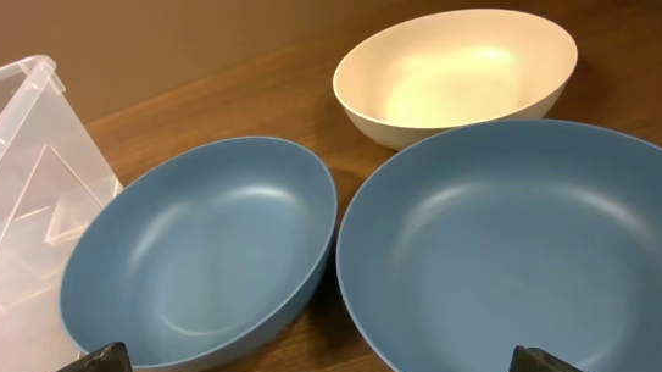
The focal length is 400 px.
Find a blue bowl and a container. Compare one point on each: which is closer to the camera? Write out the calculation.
Blue bowl: at (196, 262), depth: about 31.5 cm
Container: at (32, 183), depth: about 27.8 cm
Depths: 27.8 < 31.5
Answer: container
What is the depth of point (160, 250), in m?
0.327
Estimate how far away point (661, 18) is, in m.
0.388
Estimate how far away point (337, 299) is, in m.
0.262
